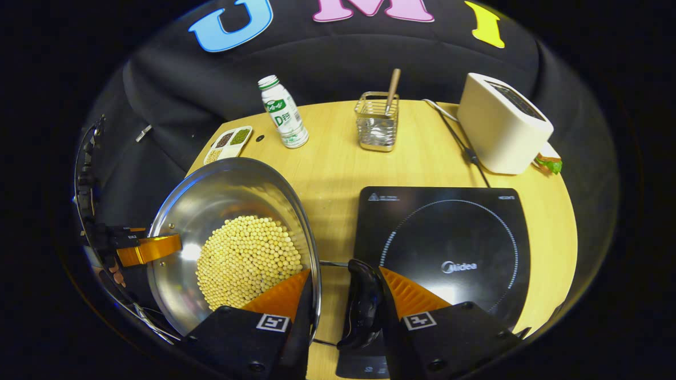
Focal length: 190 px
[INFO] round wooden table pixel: (342, 169)
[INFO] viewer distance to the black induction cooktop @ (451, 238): 20.0 cm
